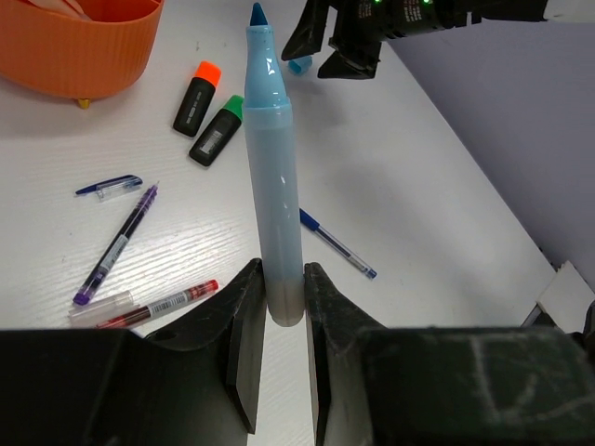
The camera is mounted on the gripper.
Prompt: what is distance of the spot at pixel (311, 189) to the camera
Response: 0.420 meters

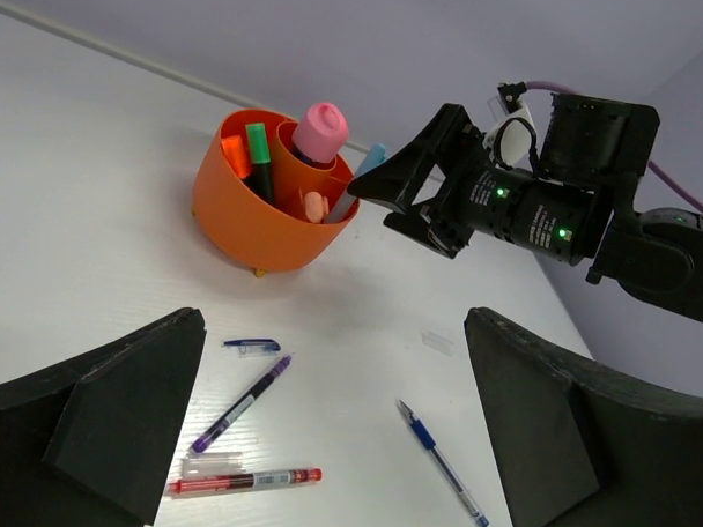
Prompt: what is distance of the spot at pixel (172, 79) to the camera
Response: 0.590 meters

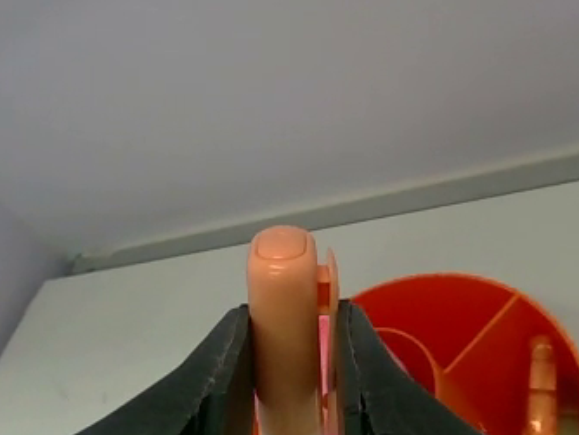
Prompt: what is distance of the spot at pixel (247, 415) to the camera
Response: 0.117 meters

